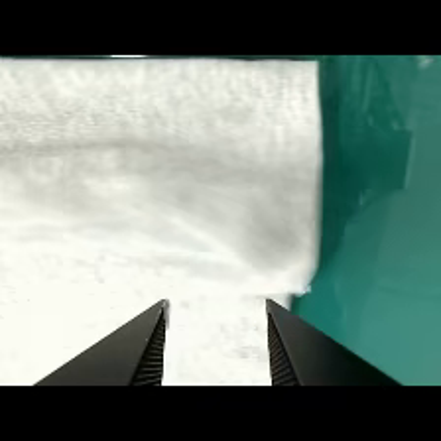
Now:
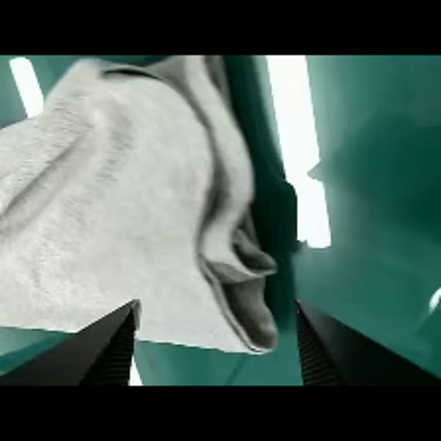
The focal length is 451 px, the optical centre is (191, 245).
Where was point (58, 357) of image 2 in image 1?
on the gripper
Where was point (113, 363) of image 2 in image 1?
on the gripper
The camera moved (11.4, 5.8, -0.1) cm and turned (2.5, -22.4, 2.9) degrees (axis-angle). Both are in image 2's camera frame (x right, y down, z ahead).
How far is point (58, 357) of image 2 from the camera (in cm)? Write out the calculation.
In image 1: it moves with the camera, so can't triangulate
Estimated depth ≈ 11.9 cm
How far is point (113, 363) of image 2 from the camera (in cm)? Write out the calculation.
In image 1: it moves with the camera, so can't triangulate
Estimated depth ≈ 13.8 cm
